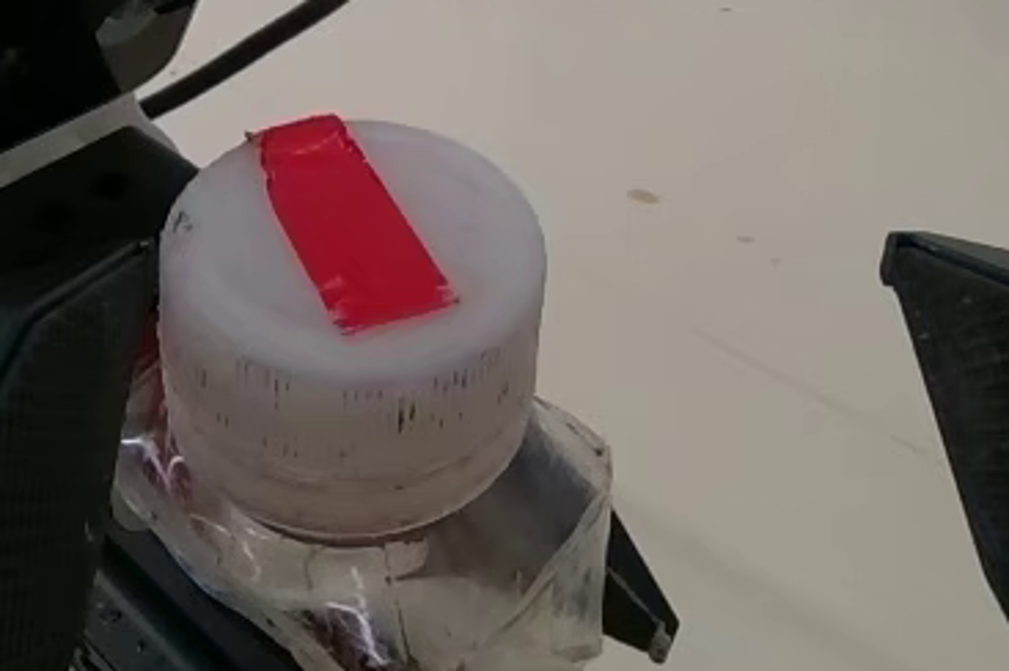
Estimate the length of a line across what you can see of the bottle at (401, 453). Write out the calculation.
Real size ≈ 4.6 cm
Edges: (251, 619), (542, 300)
Size in pixels = √((542 − 251)² + (619 − 300)²) = 432 px
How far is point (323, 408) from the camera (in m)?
0.10
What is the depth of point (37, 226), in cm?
16.2
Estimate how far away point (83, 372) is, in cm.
8.4
